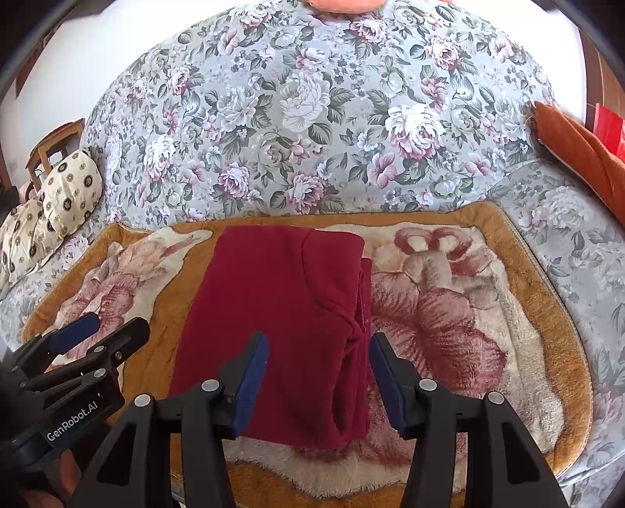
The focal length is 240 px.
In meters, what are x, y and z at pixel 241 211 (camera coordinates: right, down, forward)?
(-0.158, -0.144, 0.495)

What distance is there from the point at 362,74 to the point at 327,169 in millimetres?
222

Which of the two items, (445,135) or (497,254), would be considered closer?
(497,254)

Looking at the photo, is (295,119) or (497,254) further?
(295,119)

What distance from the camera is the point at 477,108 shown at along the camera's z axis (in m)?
0.315

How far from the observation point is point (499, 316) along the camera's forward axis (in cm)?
23.2

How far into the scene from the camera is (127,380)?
0.227 metres

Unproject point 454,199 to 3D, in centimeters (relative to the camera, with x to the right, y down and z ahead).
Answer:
(27.7, -15.4, 40.3)

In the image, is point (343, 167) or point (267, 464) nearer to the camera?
point (267, 464)

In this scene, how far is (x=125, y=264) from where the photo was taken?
423mm

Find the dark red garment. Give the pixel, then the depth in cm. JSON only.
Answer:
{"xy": [281, 313], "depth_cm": 20.0}

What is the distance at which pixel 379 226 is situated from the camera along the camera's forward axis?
406mm

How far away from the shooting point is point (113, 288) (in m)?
0.355

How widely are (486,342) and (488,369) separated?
0.033m

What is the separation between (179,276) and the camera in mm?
368

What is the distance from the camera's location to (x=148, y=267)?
40.4 cm

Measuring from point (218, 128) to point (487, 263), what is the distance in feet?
1.901

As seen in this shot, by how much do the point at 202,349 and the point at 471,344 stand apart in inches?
10.49
